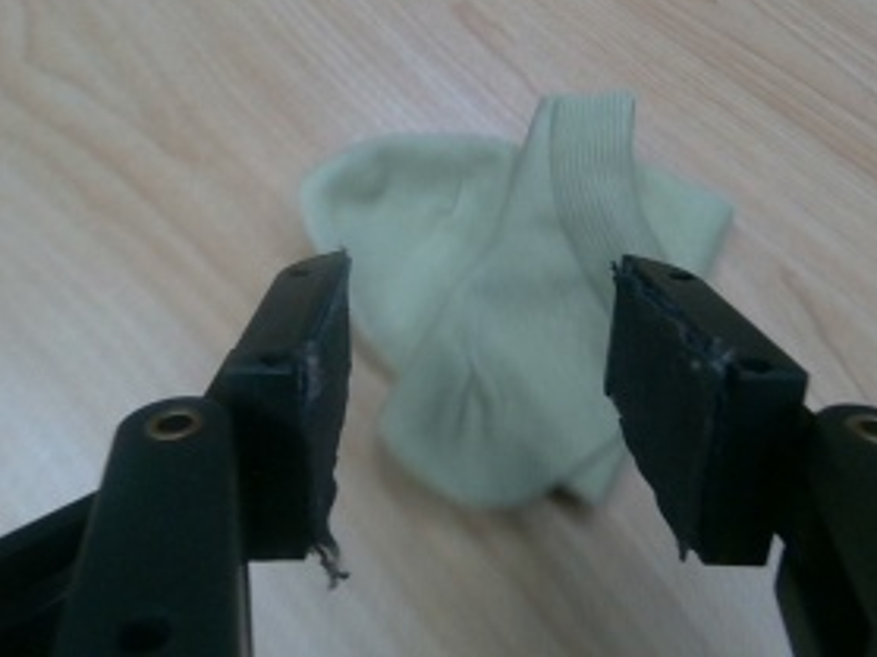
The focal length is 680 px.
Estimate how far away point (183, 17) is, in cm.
20.4
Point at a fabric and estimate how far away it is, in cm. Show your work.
Pixel: (485, 224)
Edges: (500, 142), (586, 499)
Apparent size = sqrt((586 - 500)**2 + (499 - 142)**2) = 367 px
Real size ~ 8.3 cm
Distance from the camera = focal length * real size / apparent size = 680 * 8.3 / 367 = 15.4 cm
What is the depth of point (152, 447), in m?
0.07
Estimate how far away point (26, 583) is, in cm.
6.3
